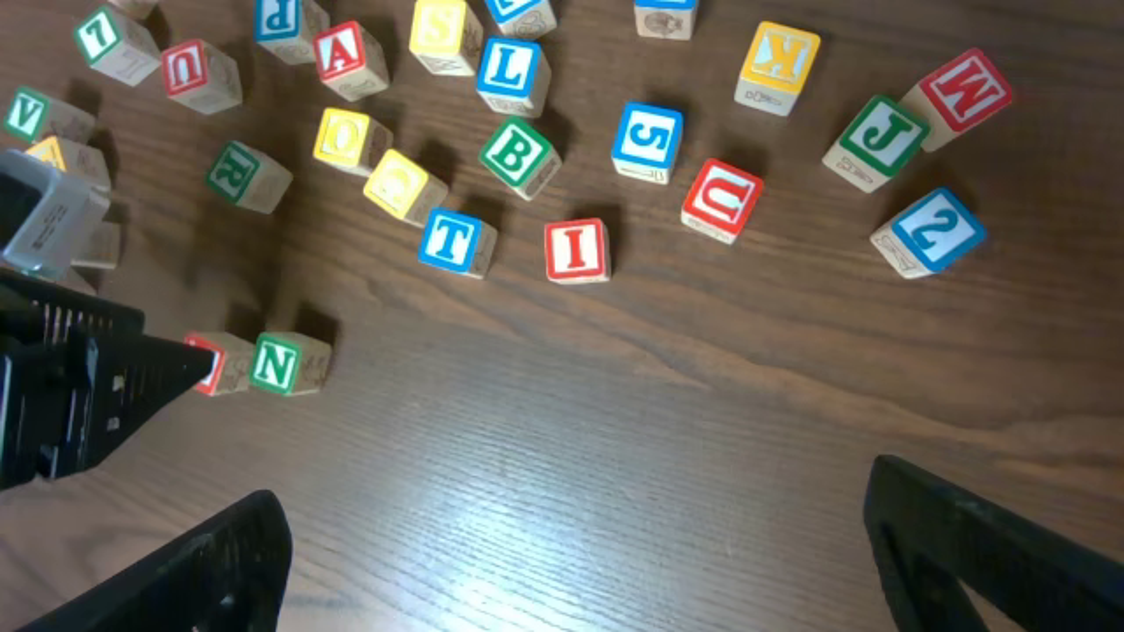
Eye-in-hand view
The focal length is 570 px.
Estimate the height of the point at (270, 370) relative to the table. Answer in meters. 0.030 m.
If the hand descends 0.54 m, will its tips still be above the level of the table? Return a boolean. False.
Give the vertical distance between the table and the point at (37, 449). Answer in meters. 0.127 m.
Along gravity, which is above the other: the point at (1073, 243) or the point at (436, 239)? The point at (436, 239).
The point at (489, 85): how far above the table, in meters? 0.031 m.
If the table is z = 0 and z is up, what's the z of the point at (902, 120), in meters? 0.031 m.
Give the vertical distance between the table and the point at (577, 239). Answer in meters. 0.031 m.
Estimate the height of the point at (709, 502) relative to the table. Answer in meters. 0.000 m.
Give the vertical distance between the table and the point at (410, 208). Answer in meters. 0.030 m.
